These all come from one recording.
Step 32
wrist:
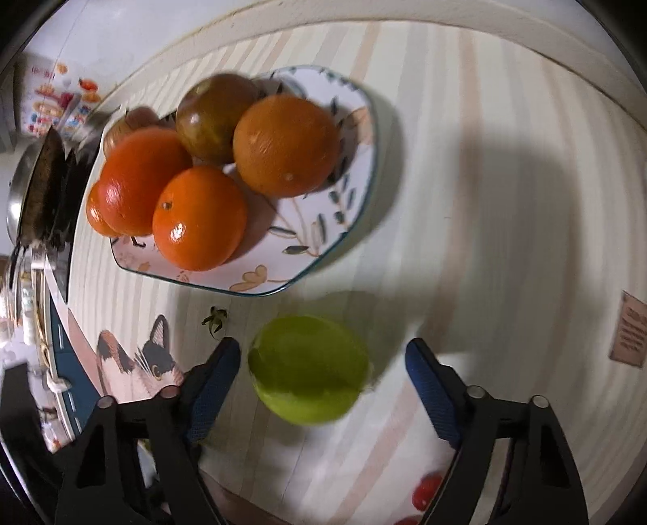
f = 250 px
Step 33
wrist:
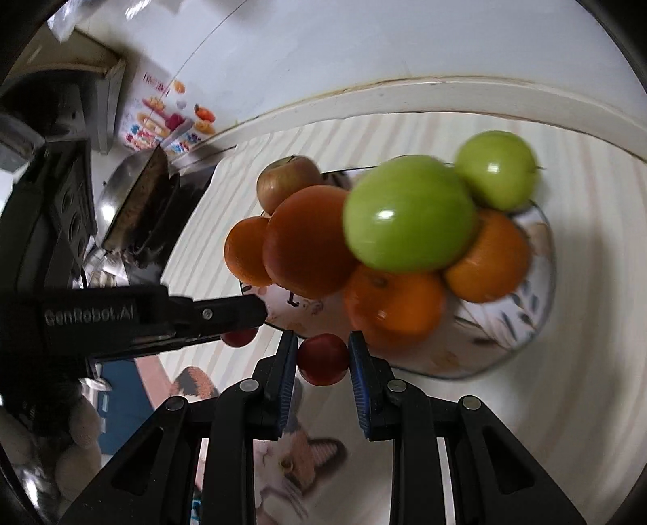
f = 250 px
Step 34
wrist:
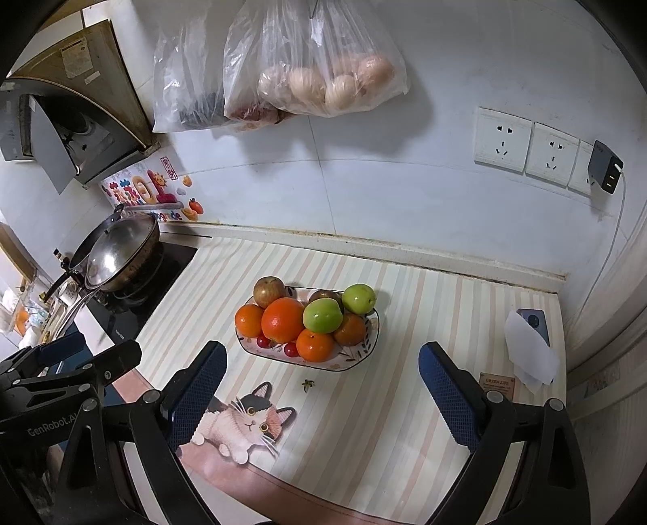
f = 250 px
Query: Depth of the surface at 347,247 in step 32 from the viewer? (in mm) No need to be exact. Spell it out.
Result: One hundred thirty-nine millimetres
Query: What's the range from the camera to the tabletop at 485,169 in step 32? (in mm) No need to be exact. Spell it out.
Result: One hundred fourteen millimetres
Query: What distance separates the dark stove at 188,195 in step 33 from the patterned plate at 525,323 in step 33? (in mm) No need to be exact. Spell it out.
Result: Six hundred sixty-nine millimetres
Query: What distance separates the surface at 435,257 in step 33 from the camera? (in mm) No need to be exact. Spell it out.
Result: One hundred two millimetres
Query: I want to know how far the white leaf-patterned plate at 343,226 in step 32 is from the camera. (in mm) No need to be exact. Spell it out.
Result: One hundred twelve millimetres
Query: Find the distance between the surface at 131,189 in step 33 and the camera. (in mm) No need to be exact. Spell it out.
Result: Three hundred seventy-four millimetres
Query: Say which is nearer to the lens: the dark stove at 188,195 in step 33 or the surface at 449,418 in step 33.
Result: The surface at 449,418 in step 33
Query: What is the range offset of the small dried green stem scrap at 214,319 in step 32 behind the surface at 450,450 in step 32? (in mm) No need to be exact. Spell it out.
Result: Fifty-five millimetres
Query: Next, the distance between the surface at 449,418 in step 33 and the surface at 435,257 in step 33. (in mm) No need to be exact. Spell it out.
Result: Sixty-eight millimetres
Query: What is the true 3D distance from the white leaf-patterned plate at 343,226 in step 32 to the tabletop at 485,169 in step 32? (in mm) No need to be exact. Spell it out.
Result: Ninety-five millimetres
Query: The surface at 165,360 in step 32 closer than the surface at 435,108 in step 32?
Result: Nope
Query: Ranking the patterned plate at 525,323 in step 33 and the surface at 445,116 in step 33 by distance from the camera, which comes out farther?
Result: The surface at 445,116 in step 33
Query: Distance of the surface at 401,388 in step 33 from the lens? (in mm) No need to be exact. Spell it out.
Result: Seventy-four millimetres
